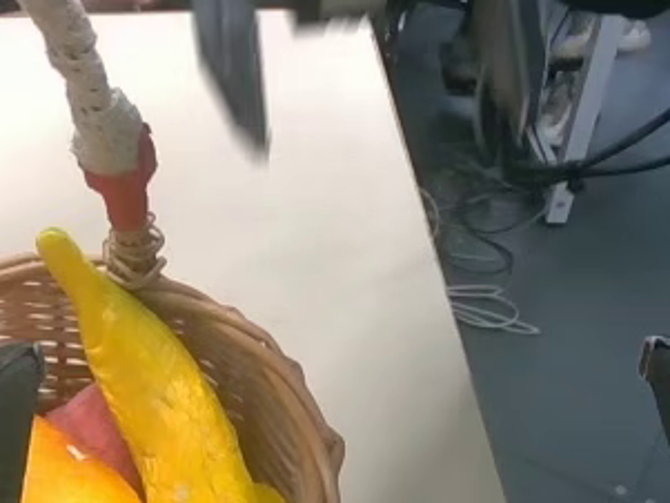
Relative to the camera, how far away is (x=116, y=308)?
0.831 ft

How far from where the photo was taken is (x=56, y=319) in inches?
12.15

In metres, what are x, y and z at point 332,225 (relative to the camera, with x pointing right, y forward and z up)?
(-0.002, 0.492, 0.014)

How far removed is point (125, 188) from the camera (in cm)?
22.6

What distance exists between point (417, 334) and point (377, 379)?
37 millimetres

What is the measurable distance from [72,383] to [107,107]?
0.489 feet

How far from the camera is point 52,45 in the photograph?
0.638 ft

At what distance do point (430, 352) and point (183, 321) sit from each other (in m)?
0.169

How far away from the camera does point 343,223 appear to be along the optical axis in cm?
49.3

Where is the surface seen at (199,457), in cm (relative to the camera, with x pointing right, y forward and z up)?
(-3.6, 23.1, -5.5)

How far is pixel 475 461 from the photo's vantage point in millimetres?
367

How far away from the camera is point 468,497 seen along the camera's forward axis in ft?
1.157

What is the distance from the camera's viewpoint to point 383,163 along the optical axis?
54.4 centimetres

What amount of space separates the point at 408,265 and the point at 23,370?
38.3cm

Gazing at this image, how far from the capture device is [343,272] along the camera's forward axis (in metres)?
0.460

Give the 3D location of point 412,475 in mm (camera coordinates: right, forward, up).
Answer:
(32, 360, -92)
